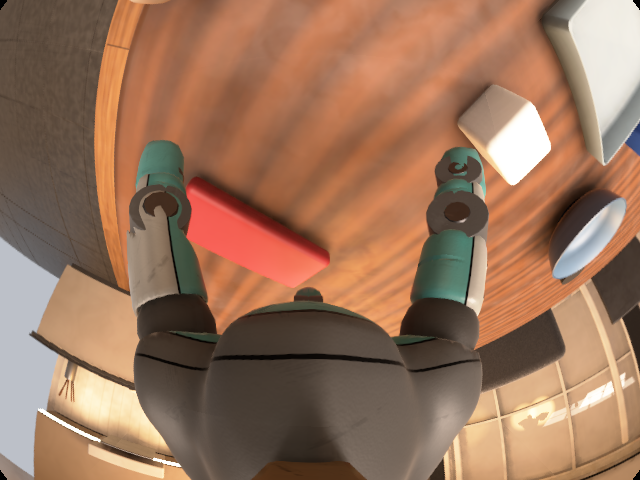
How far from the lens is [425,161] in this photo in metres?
0.154

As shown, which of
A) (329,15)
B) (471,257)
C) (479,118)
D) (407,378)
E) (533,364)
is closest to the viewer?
(407,378)

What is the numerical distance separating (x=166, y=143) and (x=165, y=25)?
8.6 cm

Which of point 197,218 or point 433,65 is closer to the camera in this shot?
point 433,65

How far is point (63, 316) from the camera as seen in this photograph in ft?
3.903

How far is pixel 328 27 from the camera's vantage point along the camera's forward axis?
0.091 m

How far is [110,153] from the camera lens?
2.623ft

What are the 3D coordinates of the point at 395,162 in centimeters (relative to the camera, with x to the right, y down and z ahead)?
(5.3, -5.5, 15.6)

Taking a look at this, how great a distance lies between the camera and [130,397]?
158.4 cm

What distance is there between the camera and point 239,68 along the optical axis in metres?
0.106

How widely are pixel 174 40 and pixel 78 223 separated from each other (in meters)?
2.022

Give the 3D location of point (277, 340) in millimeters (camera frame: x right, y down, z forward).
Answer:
(-6, 13, 30)

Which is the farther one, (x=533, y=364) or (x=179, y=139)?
(x=533, y=364)

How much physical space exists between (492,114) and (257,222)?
0.178 meters

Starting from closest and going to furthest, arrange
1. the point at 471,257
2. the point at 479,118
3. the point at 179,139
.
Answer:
1. the point at 471,257
2. the point at 479,118
3. the point at 179,139

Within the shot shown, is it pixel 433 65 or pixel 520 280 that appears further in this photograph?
pixel 520 280

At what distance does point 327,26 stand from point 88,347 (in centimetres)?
260.7

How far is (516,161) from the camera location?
102 millimetres

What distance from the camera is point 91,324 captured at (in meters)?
1.370

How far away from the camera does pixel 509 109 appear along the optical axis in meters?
0.088

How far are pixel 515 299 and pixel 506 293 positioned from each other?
0.230 ft

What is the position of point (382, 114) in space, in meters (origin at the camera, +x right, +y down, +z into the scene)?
(0.039, -0.078, 0.130)

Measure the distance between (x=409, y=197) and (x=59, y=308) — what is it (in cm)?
281.6
